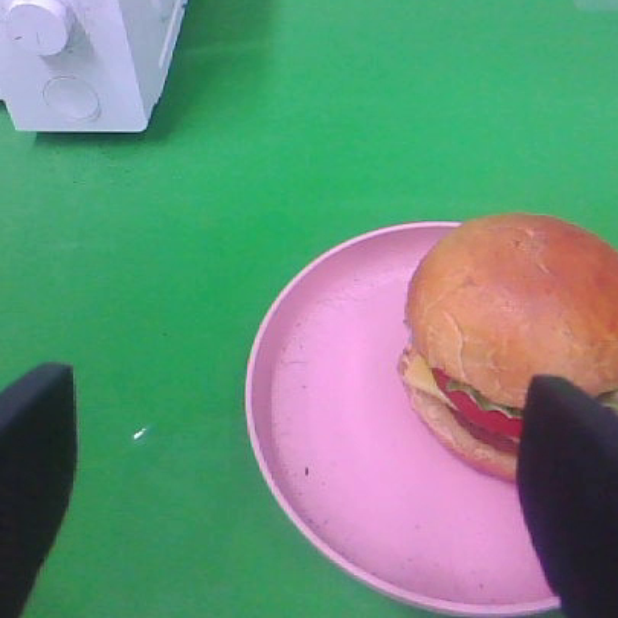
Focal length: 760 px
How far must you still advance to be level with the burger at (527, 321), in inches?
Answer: 7.1 inches
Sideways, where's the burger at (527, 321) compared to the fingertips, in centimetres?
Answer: right 8.9 centimetres
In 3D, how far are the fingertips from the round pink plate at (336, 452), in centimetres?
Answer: 26.2 centimetres
